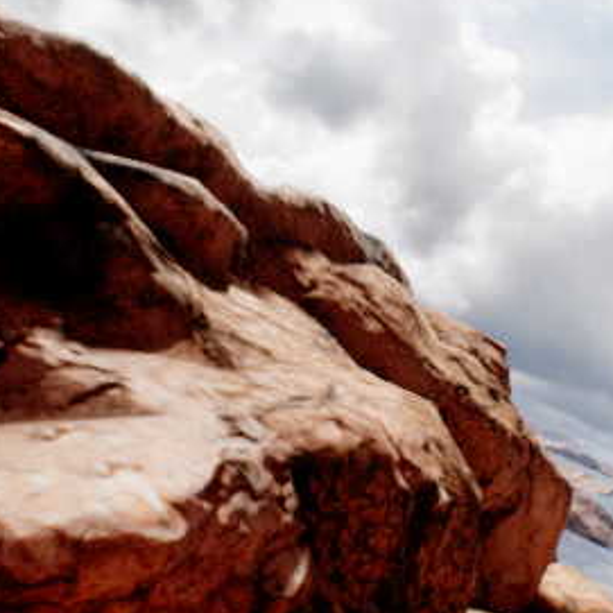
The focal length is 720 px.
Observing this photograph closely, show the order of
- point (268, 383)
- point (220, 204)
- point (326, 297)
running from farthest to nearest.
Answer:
point (326, 297)
point (220, 204)
point (268, 383)

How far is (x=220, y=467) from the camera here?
16.3m

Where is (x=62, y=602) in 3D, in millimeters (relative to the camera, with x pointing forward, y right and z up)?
(12806, -4099, -5013)

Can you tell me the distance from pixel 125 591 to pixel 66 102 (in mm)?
18336

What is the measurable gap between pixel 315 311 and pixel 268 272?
2639mm

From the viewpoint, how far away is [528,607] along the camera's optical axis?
41703mm

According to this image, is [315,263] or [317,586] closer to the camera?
[317,586]

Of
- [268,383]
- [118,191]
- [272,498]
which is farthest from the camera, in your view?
[118,191]

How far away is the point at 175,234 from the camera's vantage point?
25.8 metres

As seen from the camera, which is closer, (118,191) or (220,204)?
(118,191)

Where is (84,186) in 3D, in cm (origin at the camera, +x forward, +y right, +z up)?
(2166, -647, 357)

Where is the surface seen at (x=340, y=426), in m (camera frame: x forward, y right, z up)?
(19.57, 0.98, -3.20)

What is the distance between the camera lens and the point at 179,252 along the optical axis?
2485cm

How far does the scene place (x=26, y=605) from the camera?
12.7m

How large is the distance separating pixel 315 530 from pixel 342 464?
1.87 meters

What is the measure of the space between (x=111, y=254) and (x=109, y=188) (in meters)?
2.80

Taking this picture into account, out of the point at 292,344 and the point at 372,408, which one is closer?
the point at 372,408

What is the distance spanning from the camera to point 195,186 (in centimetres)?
2659

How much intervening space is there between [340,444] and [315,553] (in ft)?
9.40

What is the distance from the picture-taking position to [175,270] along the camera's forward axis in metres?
22.7

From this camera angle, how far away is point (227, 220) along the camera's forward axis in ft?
90.2

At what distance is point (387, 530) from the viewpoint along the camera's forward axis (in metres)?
18.3

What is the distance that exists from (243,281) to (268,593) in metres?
15.5
